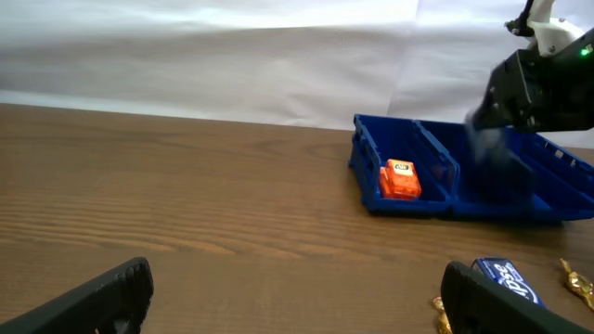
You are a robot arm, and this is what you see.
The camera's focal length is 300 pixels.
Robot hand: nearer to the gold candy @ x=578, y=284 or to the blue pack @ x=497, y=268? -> The blue pack.
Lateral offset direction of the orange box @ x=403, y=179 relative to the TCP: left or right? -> Right.
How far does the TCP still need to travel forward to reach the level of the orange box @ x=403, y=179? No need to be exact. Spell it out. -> Twenty-eight centimetres.
